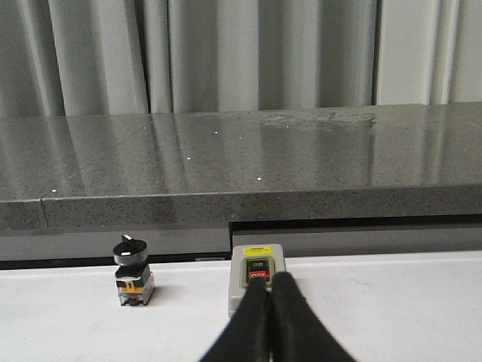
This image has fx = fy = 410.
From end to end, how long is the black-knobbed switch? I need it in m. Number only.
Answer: 0.08
